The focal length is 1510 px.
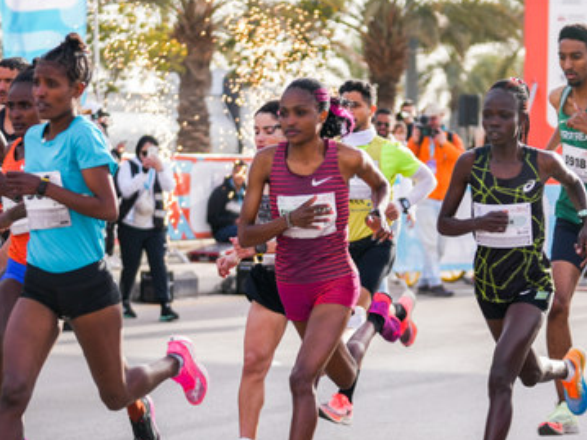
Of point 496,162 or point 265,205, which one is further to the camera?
point 265,205

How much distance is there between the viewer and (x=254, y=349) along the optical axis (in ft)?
21.3

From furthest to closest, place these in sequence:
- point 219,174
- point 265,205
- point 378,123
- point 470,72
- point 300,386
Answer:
point 470,72 > point 219,174 > point 378,123 > point 265,205 > point 300,386

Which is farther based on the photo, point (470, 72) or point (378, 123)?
point (470, 72)

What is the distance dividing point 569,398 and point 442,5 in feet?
76.6

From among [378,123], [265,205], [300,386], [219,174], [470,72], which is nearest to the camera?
[300,386]

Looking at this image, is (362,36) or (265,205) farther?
(362,36)

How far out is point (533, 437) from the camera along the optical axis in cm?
797

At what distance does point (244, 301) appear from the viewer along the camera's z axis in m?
16.1

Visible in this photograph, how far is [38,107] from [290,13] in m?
23.5

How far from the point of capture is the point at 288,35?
1135 inches

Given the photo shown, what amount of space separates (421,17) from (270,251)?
2395 centimetres

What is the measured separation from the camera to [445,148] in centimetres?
1714

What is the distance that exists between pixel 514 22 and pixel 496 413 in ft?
83.7

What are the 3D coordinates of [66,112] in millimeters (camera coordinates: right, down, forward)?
(-888, -422, 5946)

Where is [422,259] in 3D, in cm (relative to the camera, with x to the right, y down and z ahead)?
(146, 44, 1698)

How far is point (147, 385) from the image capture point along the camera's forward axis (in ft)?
21.1

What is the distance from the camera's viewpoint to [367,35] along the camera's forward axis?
30.5 m

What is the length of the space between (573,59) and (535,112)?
1020cm

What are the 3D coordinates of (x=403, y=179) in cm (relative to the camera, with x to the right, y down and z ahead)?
(65, -24, 895)

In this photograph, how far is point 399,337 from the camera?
29.2ft

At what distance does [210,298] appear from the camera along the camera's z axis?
1664 cm

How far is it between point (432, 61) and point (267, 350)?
4409 cm
